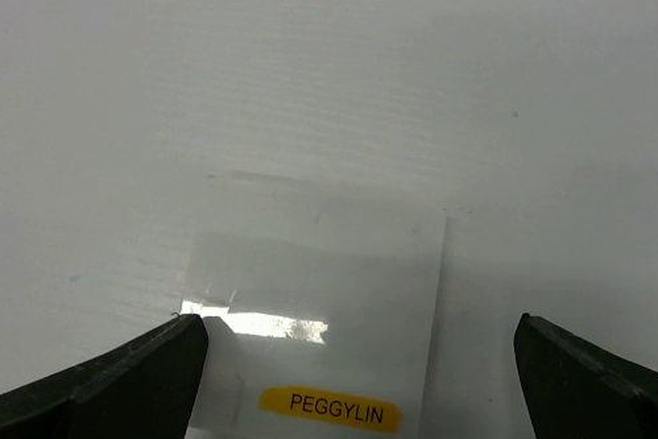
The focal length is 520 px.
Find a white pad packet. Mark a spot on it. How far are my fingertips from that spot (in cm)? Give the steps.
Where the fingertips would meet: at (356, 326), depth ~ 14.9 cm
White pad packet: at (329, 290), depth ~ 16.2 cm
Forward = object depth - fingertip depth = 16.2 - 14.9 = 1.3 cm
Right of the fingertips ~ -0.9 cm
Down from the fingertips ~ -0.9 cm
Distance = sqrt(forward**2 + right**2 + down**2) = sqrt(1.3**2 + (-0.9)**2 + (-0.9)**2) = 1.8 cm
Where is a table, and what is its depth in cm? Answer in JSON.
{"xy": [335, 71], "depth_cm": 17.6}
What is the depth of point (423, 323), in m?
0.16
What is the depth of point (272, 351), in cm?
15.7
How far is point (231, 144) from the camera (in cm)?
17.3
